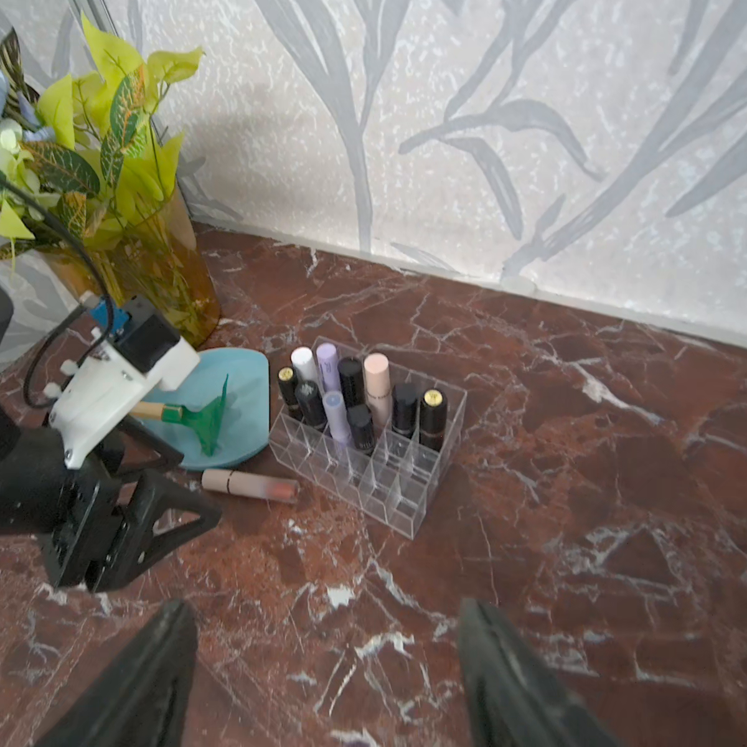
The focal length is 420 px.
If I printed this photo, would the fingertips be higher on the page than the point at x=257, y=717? Yes.
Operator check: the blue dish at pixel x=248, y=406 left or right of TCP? Easy: left.
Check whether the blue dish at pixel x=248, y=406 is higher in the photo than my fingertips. Yes.
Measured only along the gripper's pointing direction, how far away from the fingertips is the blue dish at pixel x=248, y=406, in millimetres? The blue dish at pixel x=248, y=406 is 333 mm ahead.
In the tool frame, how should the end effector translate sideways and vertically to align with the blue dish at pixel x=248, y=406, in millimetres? Go 85 mm left and 144 mm down.
